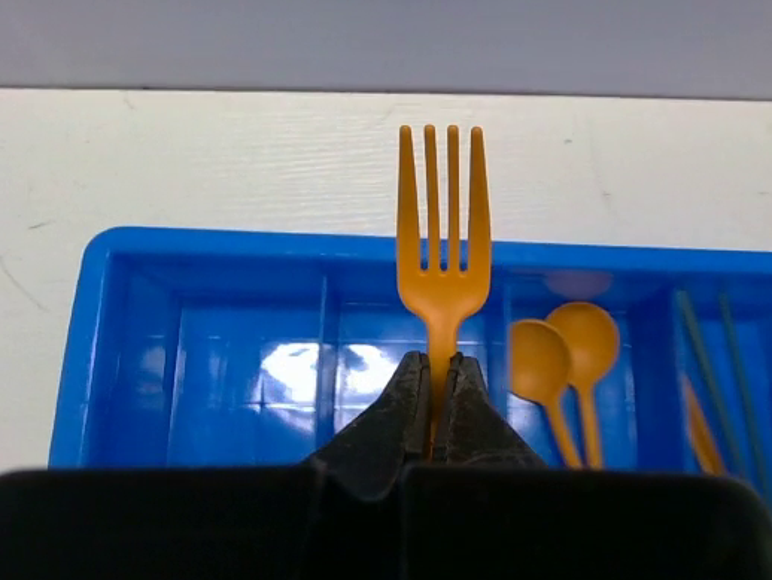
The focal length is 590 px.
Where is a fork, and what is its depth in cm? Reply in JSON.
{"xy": [441, 297], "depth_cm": 14.1}
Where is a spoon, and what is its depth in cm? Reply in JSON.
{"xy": [538, 349], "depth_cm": 30.3}
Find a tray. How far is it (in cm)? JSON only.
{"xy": [224, 346], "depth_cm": 30.3}
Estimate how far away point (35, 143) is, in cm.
32.0
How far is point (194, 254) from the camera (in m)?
0.235
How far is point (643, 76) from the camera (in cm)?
35.4
